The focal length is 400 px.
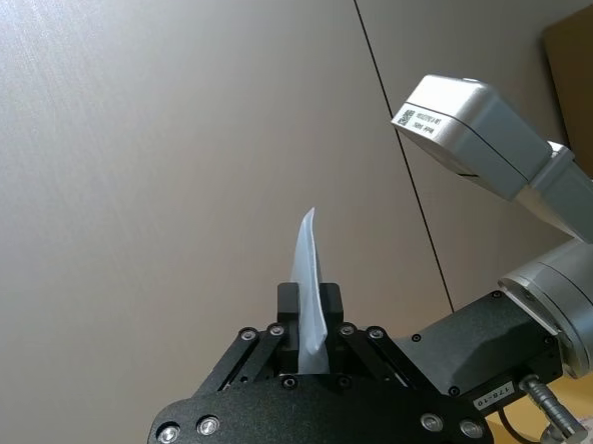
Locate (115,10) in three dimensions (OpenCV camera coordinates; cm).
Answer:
(-18.3, -21.4, 39.5)

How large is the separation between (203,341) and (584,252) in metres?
0.352

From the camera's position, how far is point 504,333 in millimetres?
192

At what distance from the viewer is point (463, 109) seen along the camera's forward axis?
124 mm

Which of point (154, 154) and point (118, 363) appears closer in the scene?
point (118, 363)

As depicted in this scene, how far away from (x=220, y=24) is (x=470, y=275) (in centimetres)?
53.0

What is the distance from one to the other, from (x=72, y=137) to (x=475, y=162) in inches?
14.45

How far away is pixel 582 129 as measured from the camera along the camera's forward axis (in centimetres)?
75.4

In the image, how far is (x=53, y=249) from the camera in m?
0.356

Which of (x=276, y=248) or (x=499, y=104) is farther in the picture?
(x=276, y=248)

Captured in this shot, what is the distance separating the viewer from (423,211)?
60.2 cm

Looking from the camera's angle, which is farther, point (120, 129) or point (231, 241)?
point (231, 241)

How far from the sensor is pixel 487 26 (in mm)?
697

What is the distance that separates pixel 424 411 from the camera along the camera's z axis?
0.351ft

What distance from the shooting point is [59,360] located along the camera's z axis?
0.353 metres

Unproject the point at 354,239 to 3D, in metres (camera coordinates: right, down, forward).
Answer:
(0.078, 0.024, 0.533)

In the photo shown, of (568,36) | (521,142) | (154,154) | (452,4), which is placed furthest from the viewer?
(568,36)

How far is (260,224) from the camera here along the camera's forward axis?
0.464 m

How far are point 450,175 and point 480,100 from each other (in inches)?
21.60

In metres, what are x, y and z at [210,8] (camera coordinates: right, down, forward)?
(-0.098, -0.244, 0.447)

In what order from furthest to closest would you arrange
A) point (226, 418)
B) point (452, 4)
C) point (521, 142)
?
point (452, 4) → point (521, 142) → point (226, 418)

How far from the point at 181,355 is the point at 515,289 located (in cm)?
32.8

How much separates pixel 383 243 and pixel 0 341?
0.445 m
